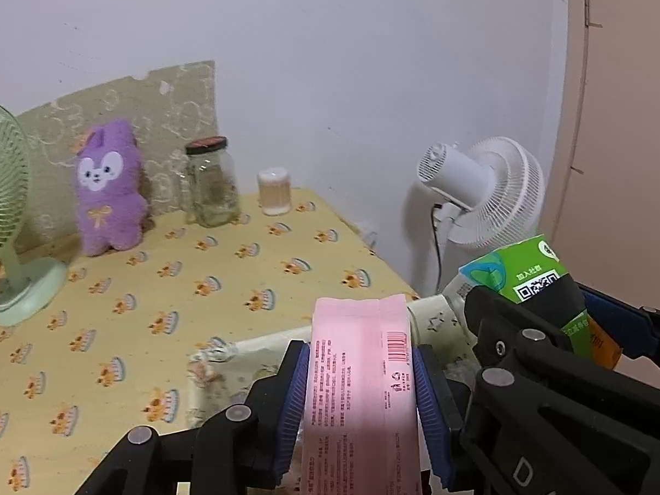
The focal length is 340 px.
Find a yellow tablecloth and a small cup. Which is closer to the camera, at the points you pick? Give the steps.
Yellow tablecloth: at (108, 319), depth ~ 32.5 cm
Small cup: at (275, 194), depth ~ 54.7 cm
Depths: 32.5 < 54.7
Answer: yellow tablecloth
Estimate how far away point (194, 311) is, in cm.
34.9
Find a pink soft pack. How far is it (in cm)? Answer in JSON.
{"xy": [360, 389], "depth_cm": 11.1}
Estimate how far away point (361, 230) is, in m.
0.824
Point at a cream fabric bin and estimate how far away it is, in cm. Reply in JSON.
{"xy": [239, 357], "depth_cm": 18.1}
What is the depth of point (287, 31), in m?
0.513
